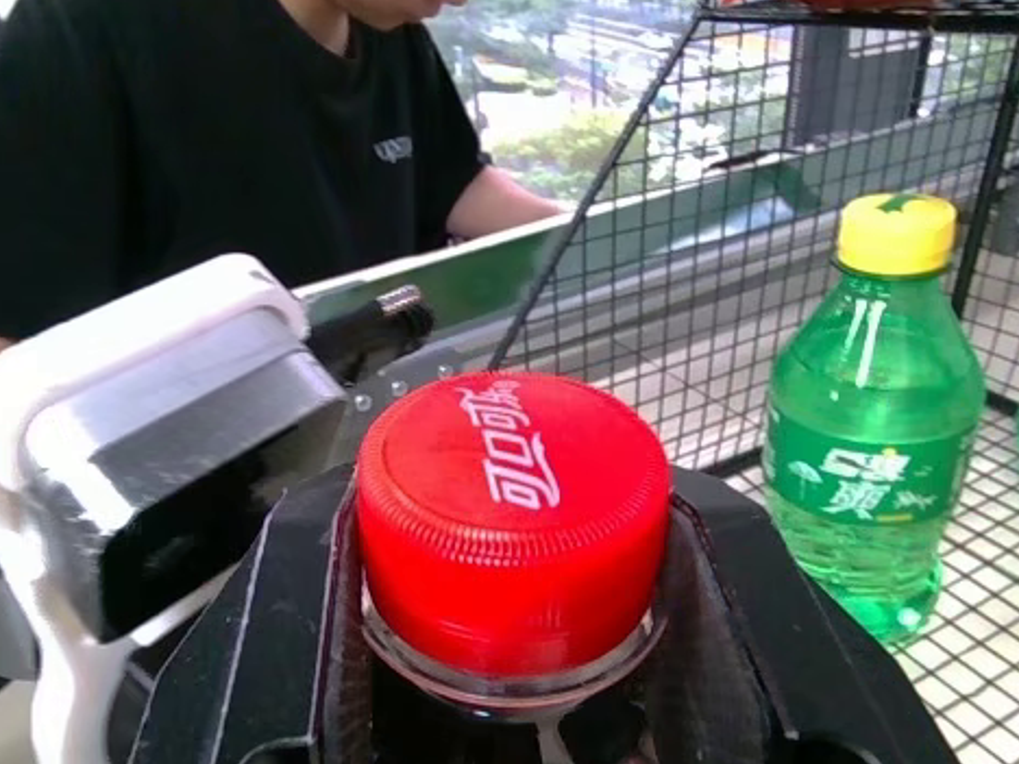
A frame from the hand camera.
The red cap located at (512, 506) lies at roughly 7.4 cm from the camera.
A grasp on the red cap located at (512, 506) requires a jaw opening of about 2.7 cm.
